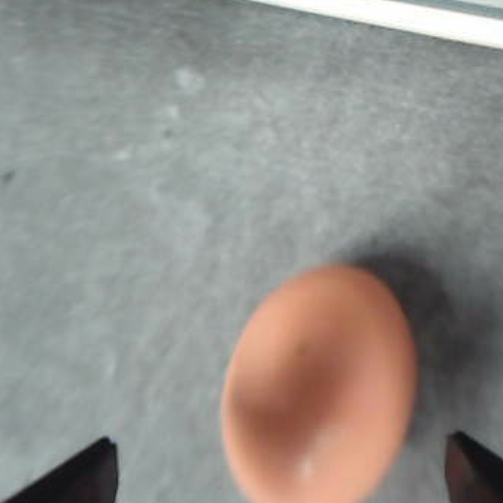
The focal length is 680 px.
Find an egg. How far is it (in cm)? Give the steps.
Location: (320, 375)
Edge pixels: (227, 372), (409, 418)
Size in the image = √((409 - 227)² + (418 - 372)²) = 188 px
True size ≈ 4.2 cm
Distance from the camera = focal length · true size / size in the image = 680 · 4.2 / 188 = 15.2 cm
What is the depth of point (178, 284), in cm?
19.7
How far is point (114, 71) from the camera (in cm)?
21.7
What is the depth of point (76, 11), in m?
0.225
